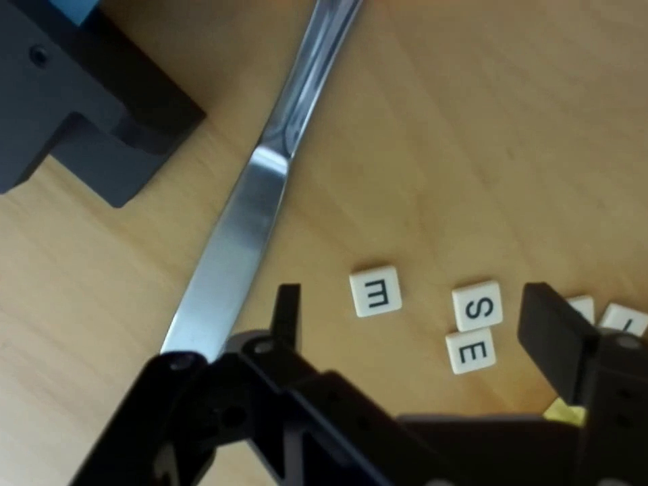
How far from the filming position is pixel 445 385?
21.5 centimetres

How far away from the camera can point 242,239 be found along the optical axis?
18.4 cm

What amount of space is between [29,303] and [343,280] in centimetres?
12.2

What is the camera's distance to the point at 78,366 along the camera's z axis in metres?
0.202

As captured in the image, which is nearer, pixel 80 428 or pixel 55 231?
pixel 55 231

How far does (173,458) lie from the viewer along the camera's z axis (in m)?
0.088

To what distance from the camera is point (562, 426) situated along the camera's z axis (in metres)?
0.095

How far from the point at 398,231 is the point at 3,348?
16.3 centimetres

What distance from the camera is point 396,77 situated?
0.170 meters

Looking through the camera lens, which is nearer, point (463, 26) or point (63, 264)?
point (463, 26)

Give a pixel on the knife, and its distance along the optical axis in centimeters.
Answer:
(264, 179), 17.6 centimeters

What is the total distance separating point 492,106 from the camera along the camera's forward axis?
0.572 ft

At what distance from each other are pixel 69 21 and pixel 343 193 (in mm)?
99

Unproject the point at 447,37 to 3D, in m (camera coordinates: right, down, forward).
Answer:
(0.041, -0.069, 0.166)

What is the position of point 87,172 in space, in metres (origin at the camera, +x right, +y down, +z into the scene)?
(-0.079, -0.023, 0.165)

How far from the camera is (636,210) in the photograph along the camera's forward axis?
19.1 cm

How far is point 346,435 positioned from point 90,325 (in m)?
0.149

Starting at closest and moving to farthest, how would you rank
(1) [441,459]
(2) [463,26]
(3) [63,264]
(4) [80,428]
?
(1) [441,459]
(2) [463,26]
(3) [63,264]
(4) [80,428]
